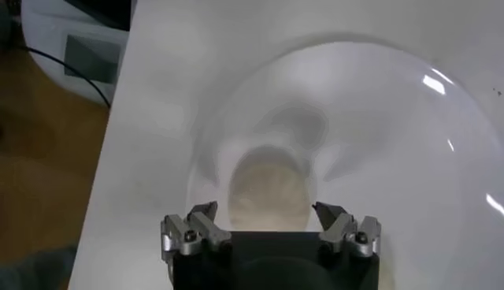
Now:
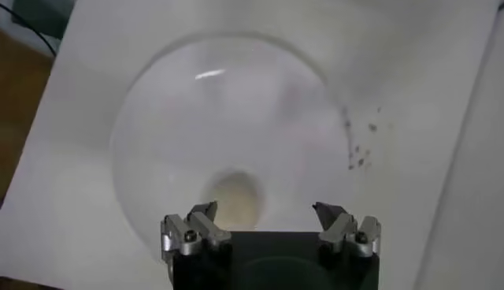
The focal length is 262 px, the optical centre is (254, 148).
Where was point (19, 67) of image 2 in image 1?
[73, 114]
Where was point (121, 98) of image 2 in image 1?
[191, 142]
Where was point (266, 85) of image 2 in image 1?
[374, 101]
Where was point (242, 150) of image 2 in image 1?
[351, 192]
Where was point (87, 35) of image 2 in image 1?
[145, 72]
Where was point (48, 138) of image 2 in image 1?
[111, 203]
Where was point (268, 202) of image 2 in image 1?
[397, 259]
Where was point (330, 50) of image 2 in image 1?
[452, 42]
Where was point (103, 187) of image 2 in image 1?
hidden
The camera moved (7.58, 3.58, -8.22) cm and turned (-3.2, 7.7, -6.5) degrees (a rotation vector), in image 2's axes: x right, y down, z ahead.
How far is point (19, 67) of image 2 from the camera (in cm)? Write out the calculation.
Same point in image 1: (73, 114)
Lens distortion: small
Corrected for the turn = (73, 114) rotated by (3.2, -7.7, 6.5) degrees = (19, 69)
Shift in y = 69 - 67 = 2 px, too small to triangulate
Estimated depth: about 103.9 cm
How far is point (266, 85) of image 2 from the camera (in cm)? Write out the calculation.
Same point in image 1: (374, 101)
Lens distortion: small
Corrected for the turn = (374, 101) rotated by (3.2, -7.7, 6.5) degrees = (340, 100)
Shift in x = 340 - 266 = 74 px
Pixels from centre = 340 - 254 = 86 px
Depth = (focal length * move right - pixels from centre * move ahead) / shift = (262 * 7.58 - 86 * (-8.22)) / 74 = (1985.96 - (-706.92)) / 74 = 2692.88 / 74 = 36.4 cm
